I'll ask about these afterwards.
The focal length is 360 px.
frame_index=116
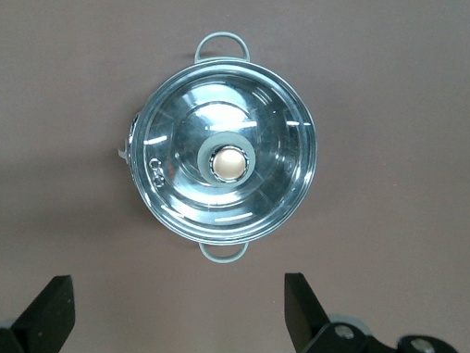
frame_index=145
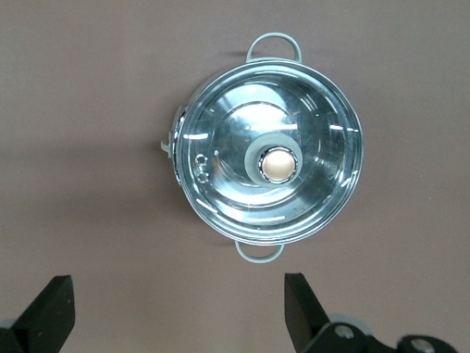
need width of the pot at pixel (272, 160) About 24.1 centimeters
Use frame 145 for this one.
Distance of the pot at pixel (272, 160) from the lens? About 40.9 centimeters
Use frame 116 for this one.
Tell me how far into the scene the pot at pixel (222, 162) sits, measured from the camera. About 40.8 centimeters
